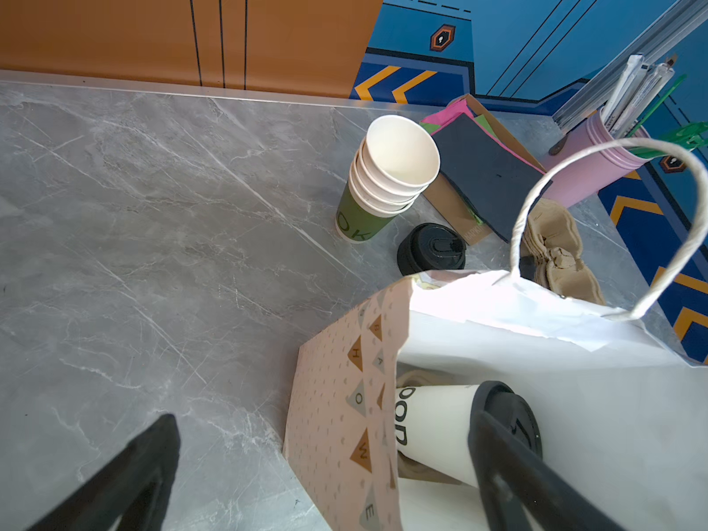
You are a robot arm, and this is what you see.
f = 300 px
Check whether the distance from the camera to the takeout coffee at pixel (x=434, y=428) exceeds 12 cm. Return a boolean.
true
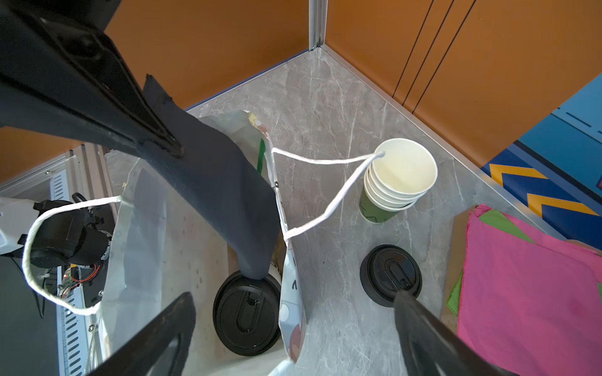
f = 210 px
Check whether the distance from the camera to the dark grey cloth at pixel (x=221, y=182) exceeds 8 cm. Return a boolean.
true
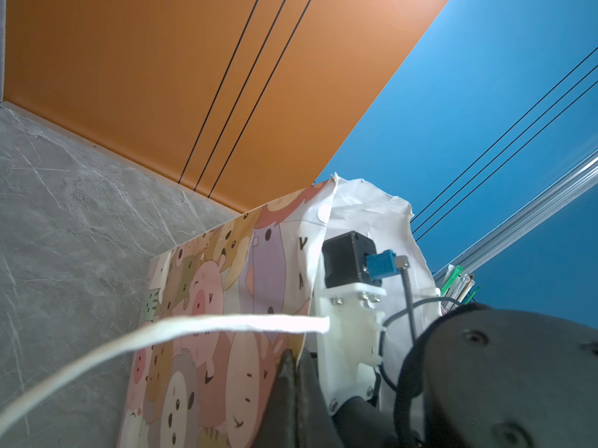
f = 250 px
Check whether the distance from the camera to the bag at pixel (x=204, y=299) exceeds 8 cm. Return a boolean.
true
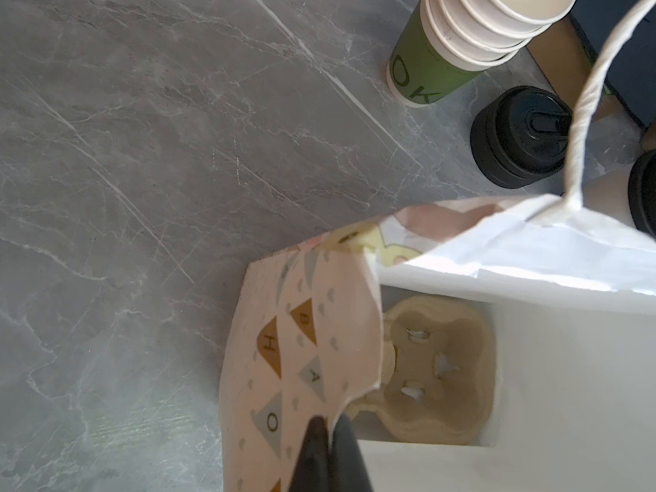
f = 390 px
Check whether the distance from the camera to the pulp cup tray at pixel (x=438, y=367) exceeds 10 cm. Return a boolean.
true
